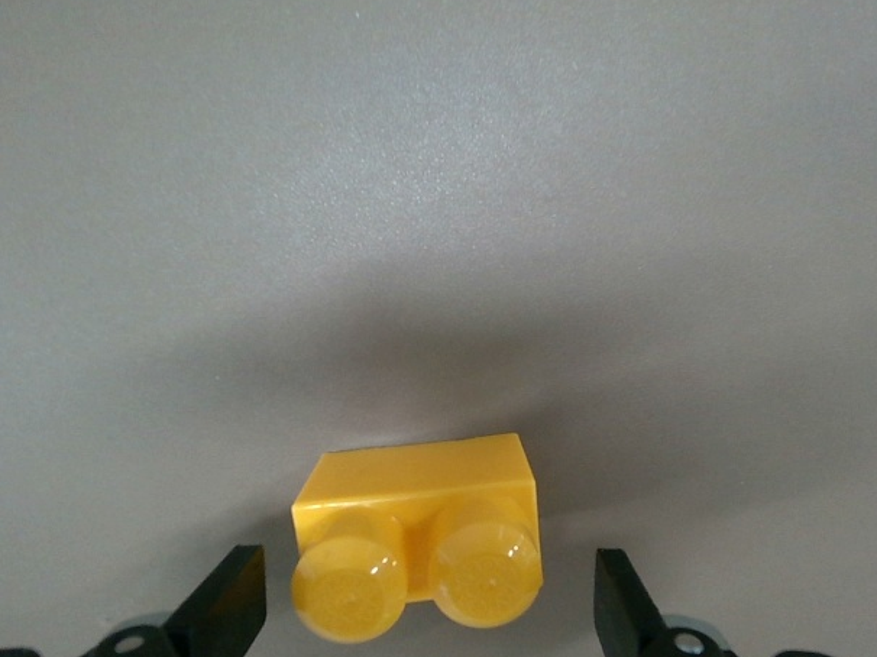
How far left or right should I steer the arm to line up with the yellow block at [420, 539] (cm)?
0.1 cm left
